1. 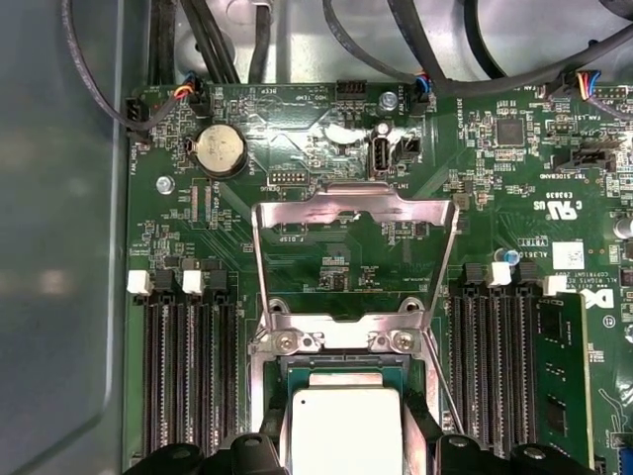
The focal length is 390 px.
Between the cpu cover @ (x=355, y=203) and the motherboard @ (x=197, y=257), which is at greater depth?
the motherboard
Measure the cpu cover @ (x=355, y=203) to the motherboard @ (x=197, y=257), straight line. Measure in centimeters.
8.0 cm
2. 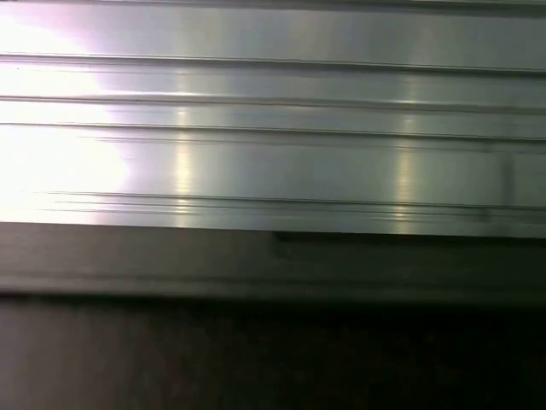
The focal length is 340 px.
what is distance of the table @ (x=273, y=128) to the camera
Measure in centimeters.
20.4 cm
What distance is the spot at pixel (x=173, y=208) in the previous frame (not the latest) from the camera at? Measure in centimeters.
16.4 cm
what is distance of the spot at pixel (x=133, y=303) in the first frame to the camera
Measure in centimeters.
15.8 cm
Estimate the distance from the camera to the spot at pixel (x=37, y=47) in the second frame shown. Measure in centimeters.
20.2 cm
